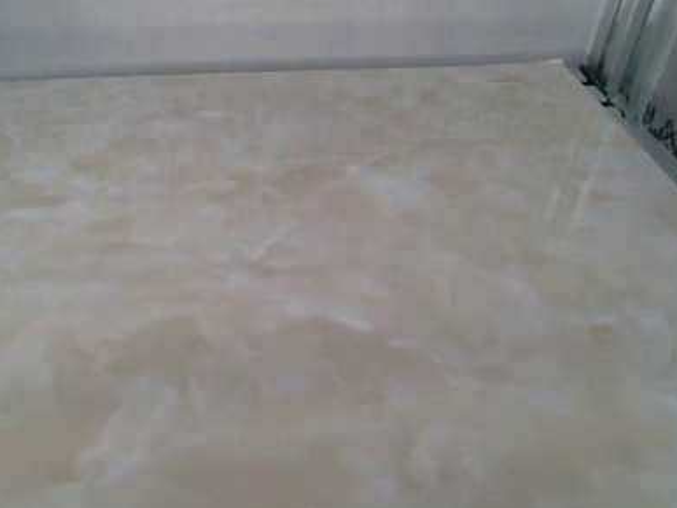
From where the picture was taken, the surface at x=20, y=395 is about 22.2 cm away.
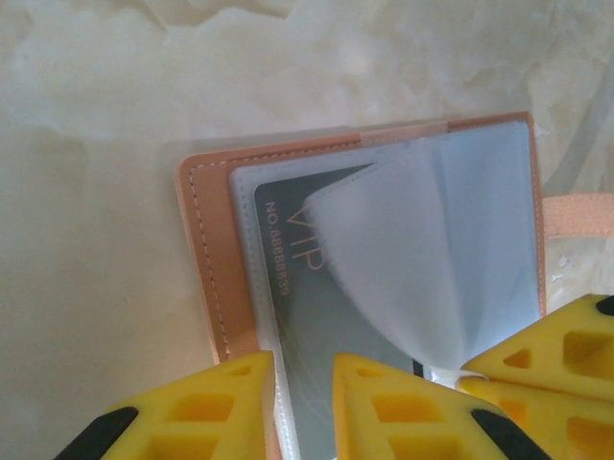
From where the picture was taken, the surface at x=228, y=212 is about 9.9 cm away.
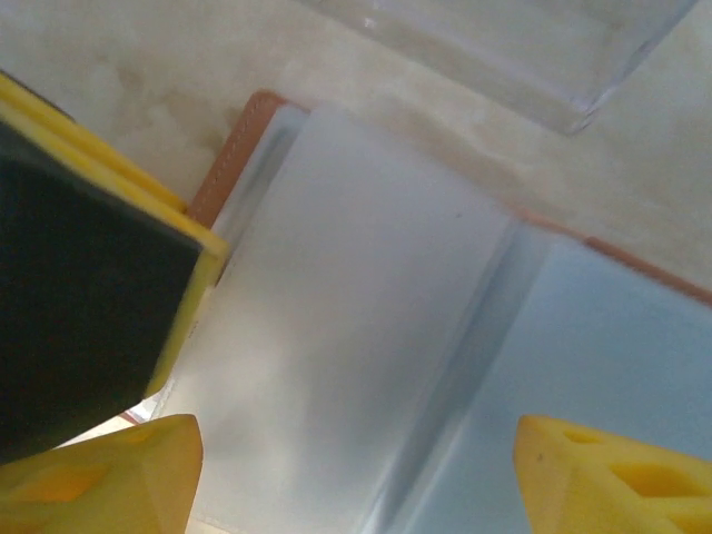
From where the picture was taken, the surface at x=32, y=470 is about 6.7 cm away.
